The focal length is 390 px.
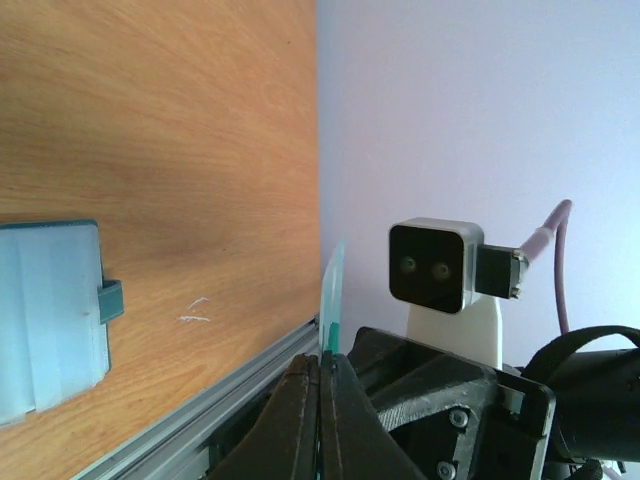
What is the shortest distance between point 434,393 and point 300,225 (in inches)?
19.01

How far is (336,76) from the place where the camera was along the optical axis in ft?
2.388

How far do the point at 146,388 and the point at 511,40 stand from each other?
0.714 meters

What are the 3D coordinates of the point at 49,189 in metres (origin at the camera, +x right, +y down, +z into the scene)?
(-0.157, -0.028, 0.228)

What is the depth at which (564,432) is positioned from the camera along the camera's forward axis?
0.202m

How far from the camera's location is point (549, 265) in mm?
603

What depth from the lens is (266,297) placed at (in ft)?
1.632

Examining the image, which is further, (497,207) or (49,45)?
(497,207)

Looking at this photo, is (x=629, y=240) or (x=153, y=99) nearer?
(x=153, y=99)

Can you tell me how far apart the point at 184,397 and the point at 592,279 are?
0.611 meters

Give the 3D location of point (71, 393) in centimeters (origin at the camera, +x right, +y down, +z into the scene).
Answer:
(-13.8, 8.8, 21.8)

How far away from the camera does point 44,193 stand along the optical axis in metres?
0.225

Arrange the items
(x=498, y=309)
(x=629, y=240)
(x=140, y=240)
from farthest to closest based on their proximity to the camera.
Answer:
(x=629, y=240) > (x=140, y=240) > (x=498, y=309)

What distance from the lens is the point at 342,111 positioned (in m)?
0.725

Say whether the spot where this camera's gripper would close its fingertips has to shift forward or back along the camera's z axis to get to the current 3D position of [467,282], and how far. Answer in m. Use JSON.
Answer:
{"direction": "forward", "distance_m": 0.084}

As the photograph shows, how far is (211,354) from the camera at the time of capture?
383 millimetres

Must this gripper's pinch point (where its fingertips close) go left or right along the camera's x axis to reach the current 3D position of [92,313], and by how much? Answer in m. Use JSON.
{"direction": "left", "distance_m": 0.134}

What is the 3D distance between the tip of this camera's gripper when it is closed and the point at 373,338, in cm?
10.1

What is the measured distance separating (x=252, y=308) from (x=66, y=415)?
0.240 m

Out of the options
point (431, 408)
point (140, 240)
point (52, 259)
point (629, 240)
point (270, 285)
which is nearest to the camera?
point (431, 408)

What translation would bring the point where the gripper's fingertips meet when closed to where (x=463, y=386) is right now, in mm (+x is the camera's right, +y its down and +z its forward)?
(56, 24, 55)

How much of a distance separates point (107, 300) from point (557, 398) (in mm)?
265

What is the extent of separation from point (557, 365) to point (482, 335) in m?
0.070

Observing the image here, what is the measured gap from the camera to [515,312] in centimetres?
61.9

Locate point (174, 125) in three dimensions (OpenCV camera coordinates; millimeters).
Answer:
(-122, -96, 334)

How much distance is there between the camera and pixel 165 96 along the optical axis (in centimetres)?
32.4

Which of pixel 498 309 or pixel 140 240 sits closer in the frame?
pixel 498 309
